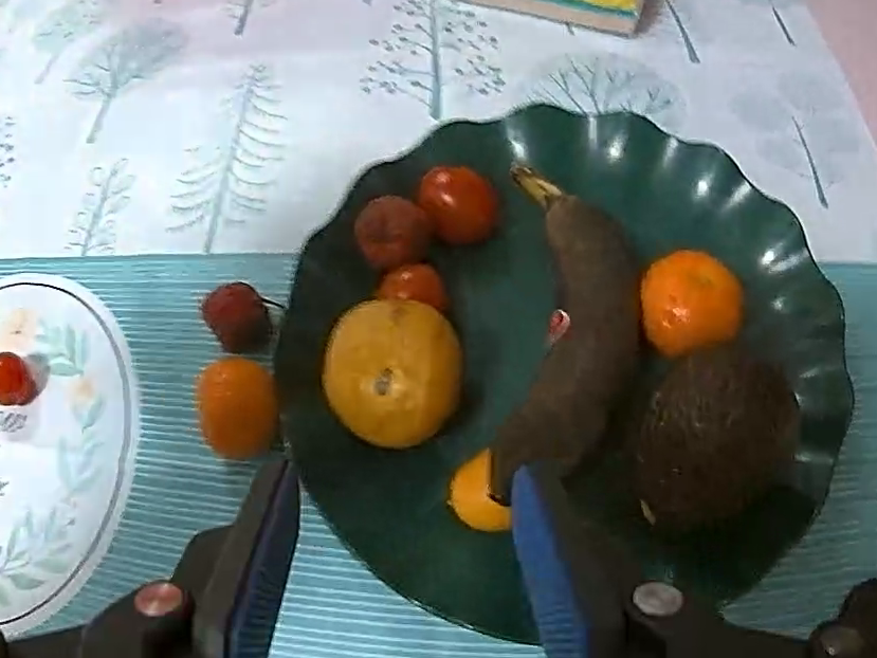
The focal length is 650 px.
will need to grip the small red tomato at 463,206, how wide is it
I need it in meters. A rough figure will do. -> 0.03 m
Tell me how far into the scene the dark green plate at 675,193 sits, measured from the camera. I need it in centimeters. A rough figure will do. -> 28 cm
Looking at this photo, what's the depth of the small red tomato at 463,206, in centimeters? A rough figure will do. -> 28 cm
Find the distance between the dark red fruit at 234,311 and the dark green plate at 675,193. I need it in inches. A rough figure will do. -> 8 in
